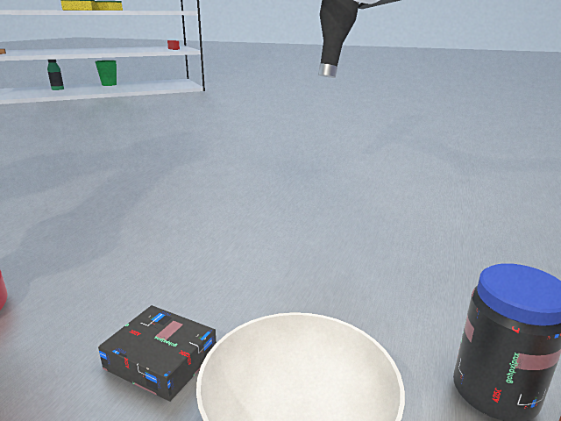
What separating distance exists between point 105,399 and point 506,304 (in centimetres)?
33.5

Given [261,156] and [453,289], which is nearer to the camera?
[453,289]

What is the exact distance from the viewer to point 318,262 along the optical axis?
1.905 feet

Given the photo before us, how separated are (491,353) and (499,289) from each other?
50 millimetres

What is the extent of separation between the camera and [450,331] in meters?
0.46

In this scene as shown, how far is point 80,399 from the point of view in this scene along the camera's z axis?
1.228 ft

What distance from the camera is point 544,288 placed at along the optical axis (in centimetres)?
33.1

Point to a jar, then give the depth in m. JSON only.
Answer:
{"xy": [510, 342], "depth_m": 0.322}

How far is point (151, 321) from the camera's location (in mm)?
425

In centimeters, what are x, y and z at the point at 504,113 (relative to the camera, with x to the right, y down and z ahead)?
(74.9, -32.4, 144.9)

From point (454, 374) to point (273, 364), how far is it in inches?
6.38

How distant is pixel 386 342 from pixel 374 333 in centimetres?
1.6

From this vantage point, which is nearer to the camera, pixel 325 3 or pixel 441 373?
pixel 441 373

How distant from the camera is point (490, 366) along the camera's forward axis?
33.9 centimetres

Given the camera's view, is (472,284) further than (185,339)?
Yes

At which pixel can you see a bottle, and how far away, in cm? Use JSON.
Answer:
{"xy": [335, 32], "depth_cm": 69.0}

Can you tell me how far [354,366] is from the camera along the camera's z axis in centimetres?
37.0

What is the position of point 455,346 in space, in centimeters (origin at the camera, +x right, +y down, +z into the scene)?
(17.6, 13.7, 43.6)

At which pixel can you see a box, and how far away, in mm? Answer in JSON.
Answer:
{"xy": [158, 351], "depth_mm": 388}

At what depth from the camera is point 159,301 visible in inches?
19.74
